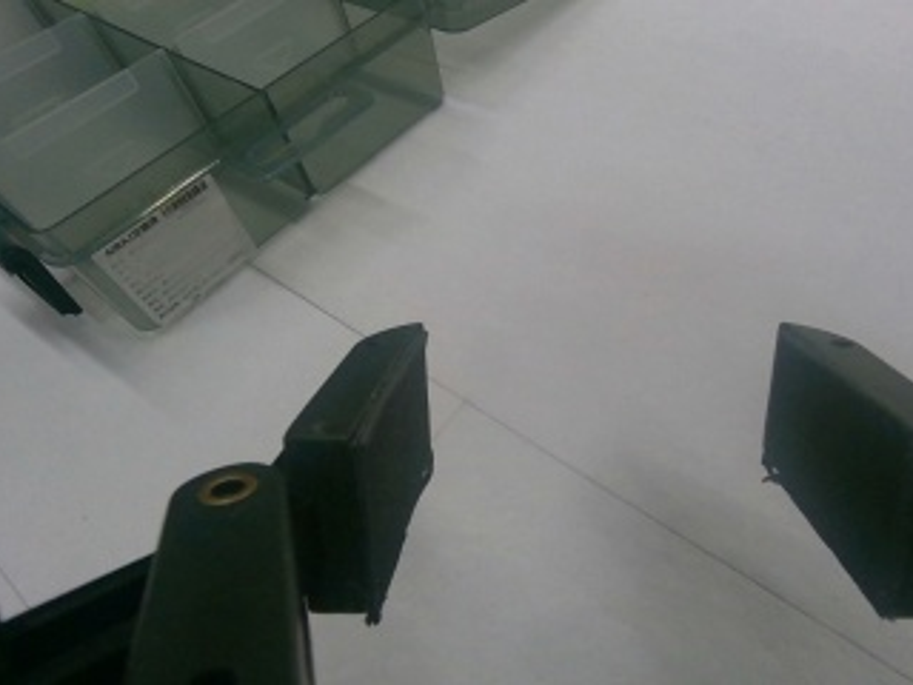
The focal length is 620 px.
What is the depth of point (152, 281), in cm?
16.2
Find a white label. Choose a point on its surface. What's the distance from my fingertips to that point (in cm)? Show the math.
Where the fingertips would meet: at (590, 378), depth ≈ 11.2 cm
White label: at (169, 258), depth ≈ 16.3 cm
Ahead = object depth - fingertip depth = 16.3 - 11.2 = 5.1 cm
Right of the fingertips ≈ -10.7 cm
Down from the fingertips ≈ -2.9 cm
Straight-line distance = √(ahead² + right² + down²) = √(5.1² + (-10.7)² + (-2.9)²) = 12.2 cm
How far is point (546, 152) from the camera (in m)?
0.20
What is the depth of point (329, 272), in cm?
18.1
